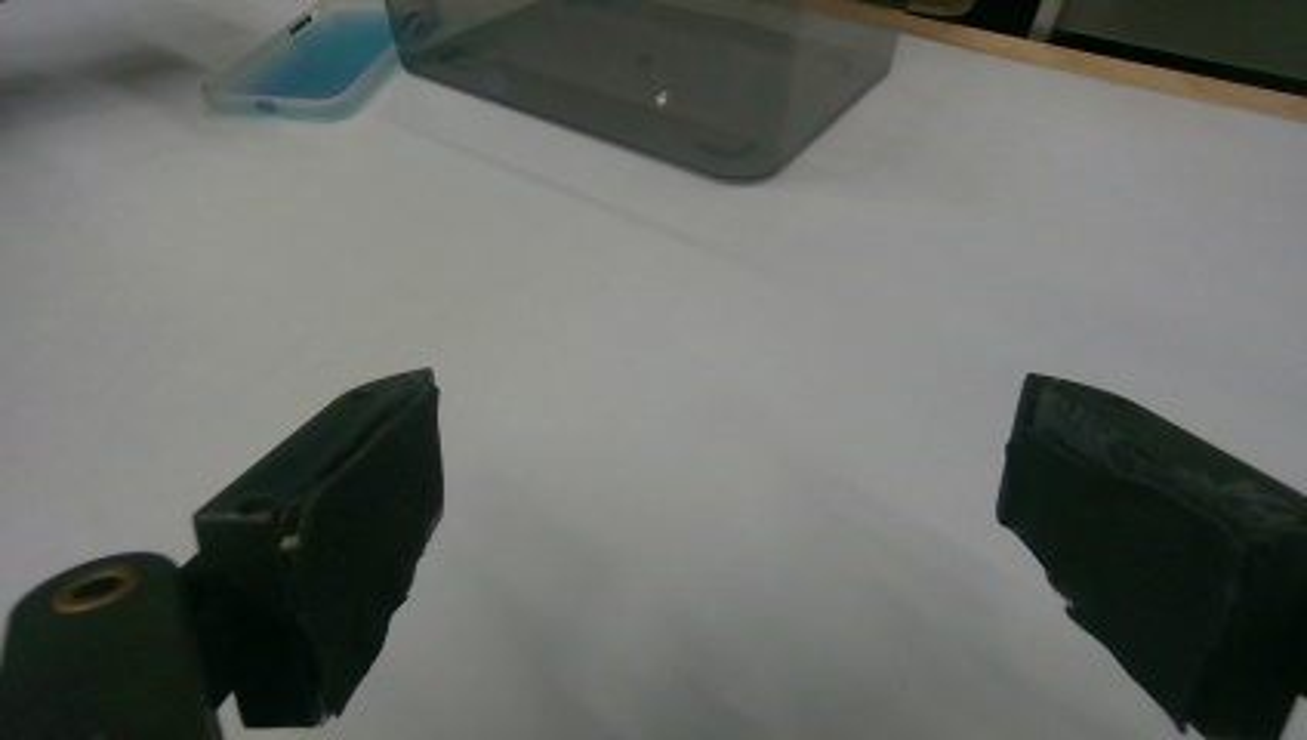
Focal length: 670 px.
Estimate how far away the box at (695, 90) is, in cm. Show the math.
Real span: about 20.0 cm
Edges: (463, 90), (867, 90)
Apparent span = 867 - 463 = 404 px
Distance from the camera = focal length * real span / apparent span = 670 * 20.0 / 404 = 33.2 cm
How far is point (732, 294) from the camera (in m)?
0.23
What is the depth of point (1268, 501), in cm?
6.2
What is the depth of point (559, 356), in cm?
21.1
